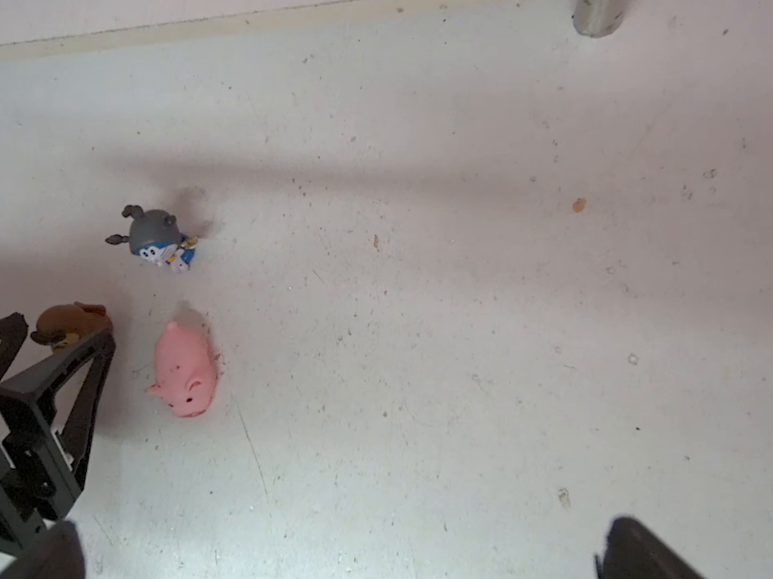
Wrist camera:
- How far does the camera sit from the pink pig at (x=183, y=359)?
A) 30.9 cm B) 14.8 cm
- A) 30.9 cm
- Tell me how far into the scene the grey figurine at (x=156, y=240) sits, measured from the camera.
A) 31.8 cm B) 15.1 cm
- A) 31.8 cm
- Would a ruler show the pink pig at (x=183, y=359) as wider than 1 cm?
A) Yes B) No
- A) Yes
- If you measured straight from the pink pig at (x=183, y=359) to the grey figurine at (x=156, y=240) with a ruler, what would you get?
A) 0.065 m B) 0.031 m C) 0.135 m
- A) 0.065 m
